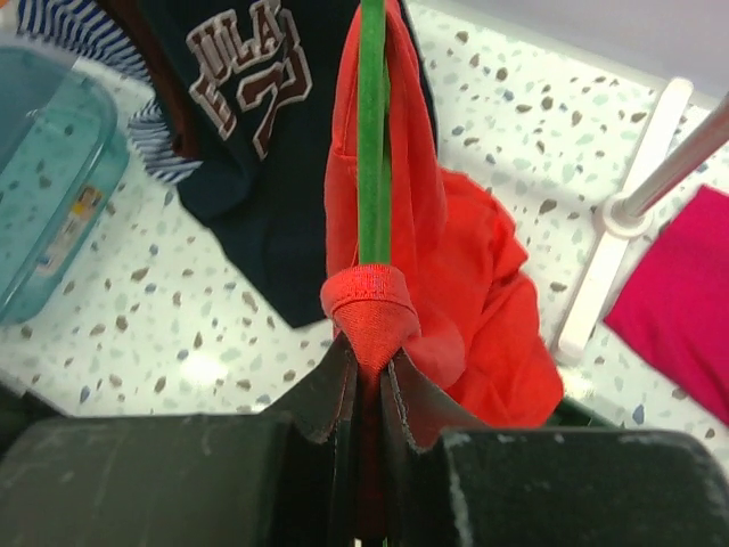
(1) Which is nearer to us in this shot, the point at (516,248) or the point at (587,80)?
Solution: Should be the point at (516,248).
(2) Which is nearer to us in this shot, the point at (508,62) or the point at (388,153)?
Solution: Should be the point at (388,153).
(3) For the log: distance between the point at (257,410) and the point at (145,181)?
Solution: Best guess: 350 mm.
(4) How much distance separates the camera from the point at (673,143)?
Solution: Roughly 548 mm.
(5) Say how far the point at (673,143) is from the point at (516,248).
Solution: My estimate is 267 mm.
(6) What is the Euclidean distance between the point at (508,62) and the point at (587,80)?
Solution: Close to 104 mm.
